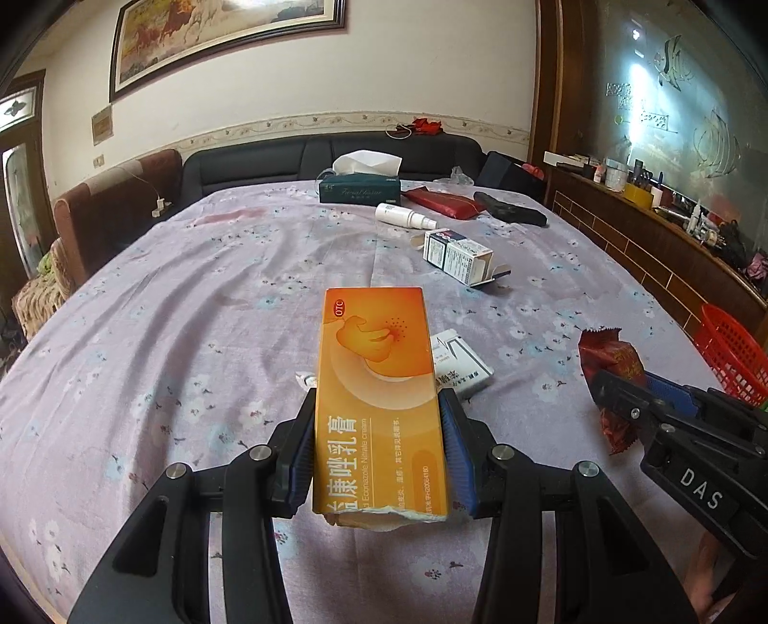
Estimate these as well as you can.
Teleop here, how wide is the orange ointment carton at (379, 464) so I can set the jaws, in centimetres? 4.3 cm
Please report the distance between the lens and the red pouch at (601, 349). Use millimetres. 131 mm
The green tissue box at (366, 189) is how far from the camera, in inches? 18.7 in
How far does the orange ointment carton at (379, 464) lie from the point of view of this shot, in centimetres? 8.7 cm
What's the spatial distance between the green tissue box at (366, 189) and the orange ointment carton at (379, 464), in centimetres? 47.3 cm
